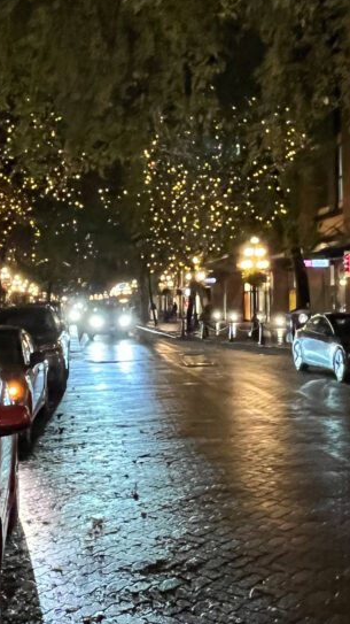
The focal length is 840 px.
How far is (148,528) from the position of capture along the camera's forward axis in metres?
7.03

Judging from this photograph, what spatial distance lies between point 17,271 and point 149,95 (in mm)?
63972

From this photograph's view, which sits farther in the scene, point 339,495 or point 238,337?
point 238,337

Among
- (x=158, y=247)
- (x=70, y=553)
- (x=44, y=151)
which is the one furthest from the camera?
(x=158, y=247)

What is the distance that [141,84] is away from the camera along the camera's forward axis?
1136 cm

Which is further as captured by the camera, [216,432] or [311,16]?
[216,432]

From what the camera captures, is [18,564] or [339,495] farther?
[339,495]

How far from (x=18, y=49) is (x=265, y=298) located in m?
40.8

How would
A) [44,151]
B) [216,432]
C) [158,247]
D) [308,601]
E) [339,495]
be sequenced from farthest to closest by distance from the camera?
[158,247]
[44,151]
[216,432]
[339,495]
[308,601]

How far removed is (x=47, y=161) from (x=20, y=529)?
36.6ft

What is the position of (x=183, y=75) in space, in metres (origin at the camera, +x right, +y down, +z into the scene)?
(0.11, -3.06, 10.71)

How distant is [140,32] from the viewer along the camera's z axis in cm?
986

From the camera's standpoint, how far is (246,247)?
1384 inches

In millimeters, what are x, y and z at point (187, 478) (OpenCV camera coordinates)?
(123, 1662, 8759)

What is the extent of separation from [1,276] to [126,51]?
162 ft

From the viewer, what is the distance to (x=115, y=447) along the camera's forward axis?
10.8 m

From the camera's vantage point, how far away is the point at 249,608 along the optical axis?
523 centimetres

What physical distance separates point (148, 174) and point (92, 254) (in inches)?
1428

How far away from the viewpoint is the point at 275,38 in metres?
10.2

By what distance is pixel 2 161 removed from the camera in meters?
24.0

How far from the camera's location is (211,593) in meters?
5.48

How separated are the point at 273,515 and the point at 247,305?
49.3 meters

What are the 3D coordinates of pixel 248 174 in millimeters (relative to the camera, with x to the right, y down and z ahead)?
(2931, -5493, 33397)
